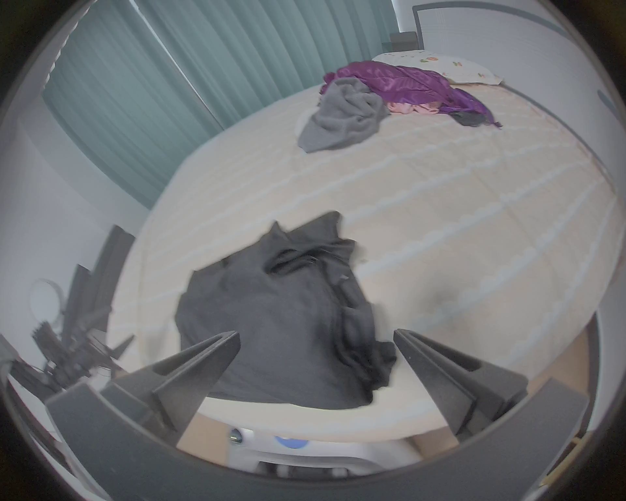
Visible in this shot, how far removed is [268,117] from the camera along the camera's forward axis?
67.4 cm

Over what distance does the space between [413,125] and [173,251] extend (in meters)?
0.668

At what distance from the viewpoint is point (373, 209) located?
21.9 cm

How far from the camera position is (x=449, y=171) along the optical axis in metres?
0.200

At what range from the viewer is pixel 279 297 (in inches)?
7.39

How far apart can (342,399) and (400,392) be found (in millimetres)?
53

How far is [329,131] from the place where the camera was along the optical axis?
0.303 metres

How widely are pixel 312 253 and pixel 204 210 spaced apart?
0.375m

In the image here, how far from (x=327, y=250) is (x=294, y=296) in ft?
0.209

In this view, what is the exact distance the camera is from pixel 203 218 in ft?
1.276

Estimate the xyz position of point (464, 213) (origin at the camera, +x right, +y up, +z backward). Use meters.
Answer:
(0.191, 0.047, -0.167)

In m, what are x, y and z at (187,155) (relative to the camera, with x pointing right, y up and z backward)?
(-1.253, 0.960, -1.319)

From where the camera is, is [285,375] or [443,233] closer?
[285,375]

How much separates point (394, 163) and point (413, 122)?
17.3 cm

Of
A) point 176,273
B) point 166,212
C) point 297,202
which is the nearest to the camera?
point 297,202

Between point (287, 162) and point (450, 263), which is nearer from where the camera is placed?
point (450, 263)

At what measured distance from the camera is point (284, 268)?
0.204 meters

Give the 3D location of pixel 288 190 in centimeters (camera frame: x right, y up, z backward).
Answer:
(-4.4, 11.3, -30.3)

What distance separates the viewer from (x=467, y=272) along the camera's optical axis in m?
0.139

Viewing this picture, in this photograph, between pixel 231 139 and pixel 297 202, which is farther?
pixel 231 139

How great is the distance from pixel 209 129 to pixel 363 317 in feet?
5.973

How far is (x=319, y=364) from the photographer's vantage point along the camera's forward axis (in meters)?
0.139

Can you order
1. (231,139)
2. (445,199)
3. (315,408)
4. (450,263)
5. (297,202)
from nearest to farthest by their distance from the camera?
1. (315,408)
2. (450,263)
3. (445,199)
4. (297,202)
5. (231,139)
